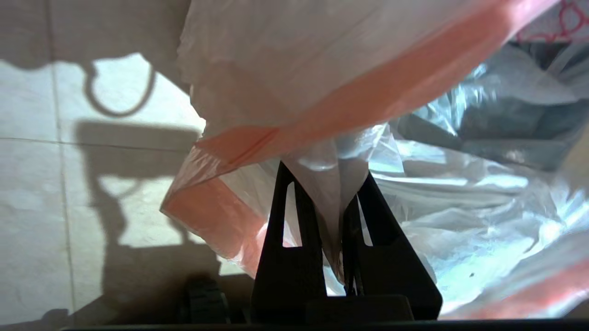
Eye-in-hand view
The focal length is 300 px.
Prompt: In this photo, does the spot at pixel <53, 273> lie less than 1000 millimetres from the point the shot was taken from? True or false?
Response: True

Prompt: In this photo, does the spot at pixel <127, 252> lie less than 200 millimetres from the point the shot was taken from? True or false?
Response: False

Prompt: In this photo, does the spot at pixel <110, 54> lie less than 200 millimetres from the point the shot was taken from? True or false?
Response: False

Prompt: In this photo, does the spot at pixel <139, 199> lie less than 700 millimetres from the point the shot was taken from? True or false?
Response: True

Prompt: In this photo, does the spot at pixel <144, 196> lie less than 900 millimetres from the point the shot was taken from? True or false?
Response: True

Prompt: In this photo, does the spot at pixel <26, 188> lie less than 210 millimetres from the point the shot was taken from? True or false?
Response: False

